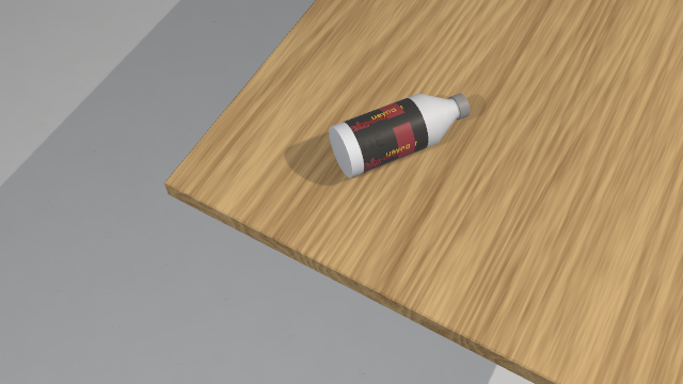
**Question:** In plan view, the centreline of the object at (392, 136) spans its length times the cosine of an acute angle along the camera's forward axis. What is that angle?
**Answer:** 65 degrees

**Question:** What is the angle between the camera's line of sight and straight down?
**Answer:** 32 degrees

